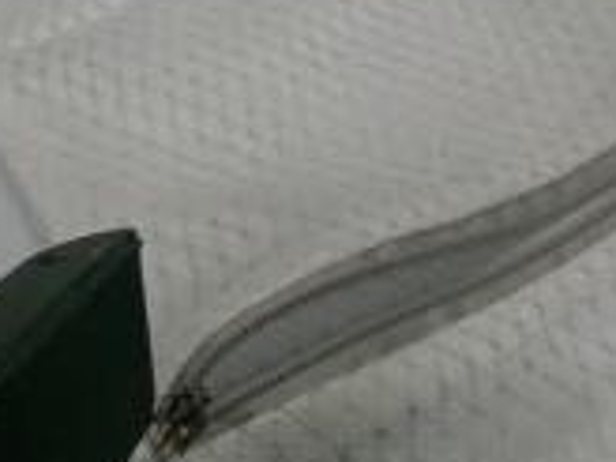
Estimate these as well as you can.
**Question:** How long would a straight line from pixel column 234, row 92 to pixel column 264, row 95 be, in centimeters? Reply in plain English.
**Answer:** Pixel column 264, row 95 lies at a distance from pixel column 234, row 92 of about 0.7 cm.

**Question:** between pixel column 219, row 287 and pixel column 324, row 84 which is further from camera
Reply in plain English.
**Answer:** Given pixel column 219, row 287 and pixel column 324, row 84, the farther one from the lens is pixel column 324, row 84.

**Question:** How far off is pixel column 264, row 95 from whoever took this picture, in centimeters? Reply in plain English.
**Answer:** In camera coordinates, pixel column 264, row 95 has a depth of 19.2 cm.

